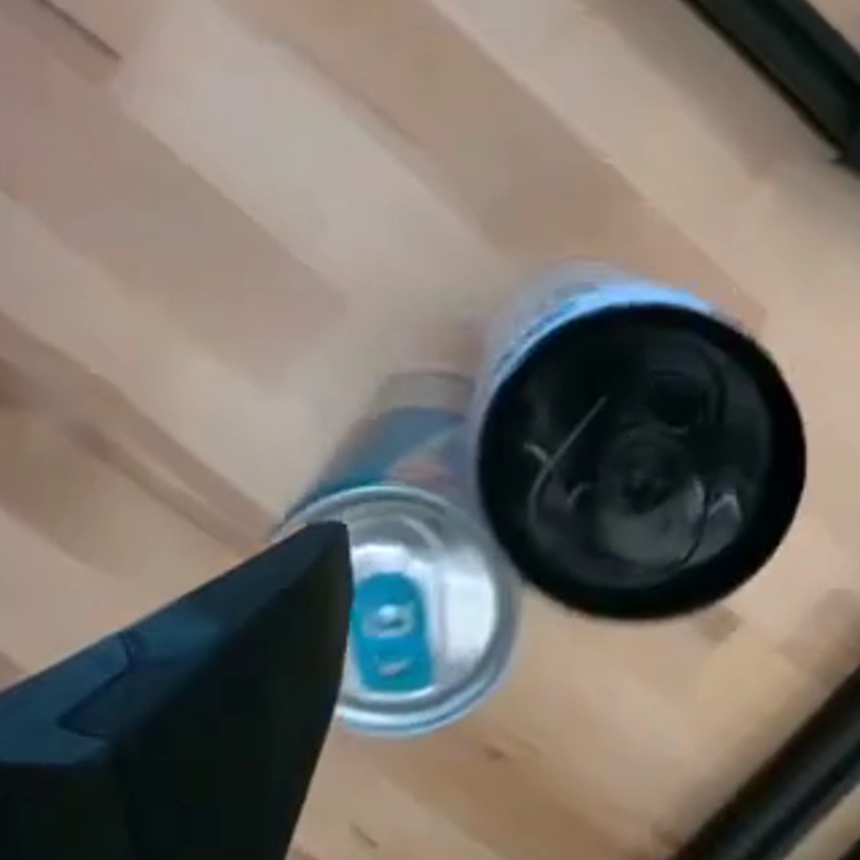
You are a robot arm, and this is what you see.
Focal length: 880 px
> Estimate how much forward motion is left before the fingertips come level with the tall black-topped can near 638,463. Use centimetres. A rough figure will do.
Something like 4 cm.
